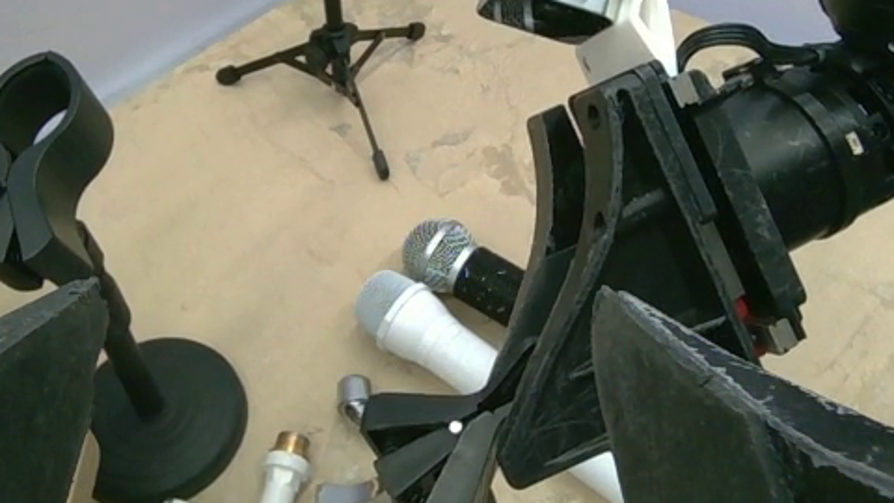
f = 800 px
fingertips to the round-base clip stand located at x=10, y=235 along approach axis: 10.8 cm
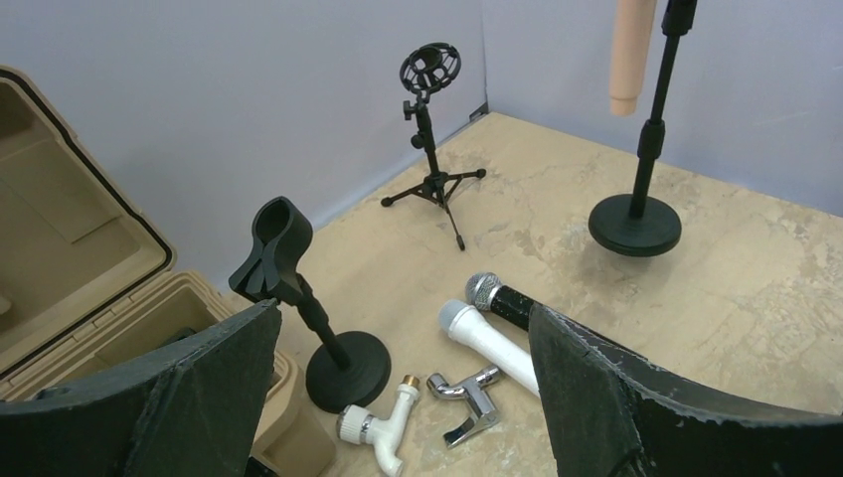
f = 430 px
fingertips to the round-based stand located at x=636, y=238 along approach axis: 26.5 cm
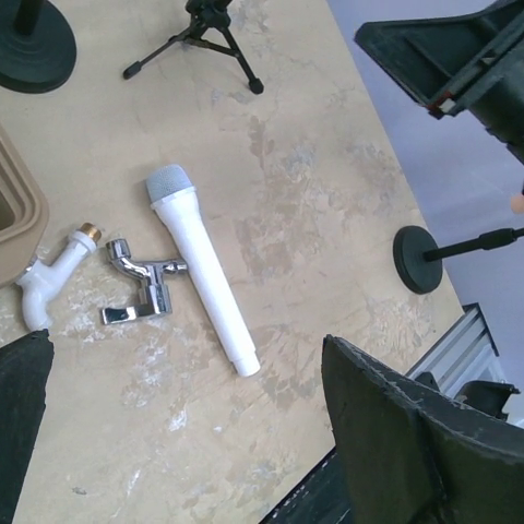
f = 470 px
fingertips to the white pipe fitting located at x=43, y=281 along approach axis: 17.5 cm
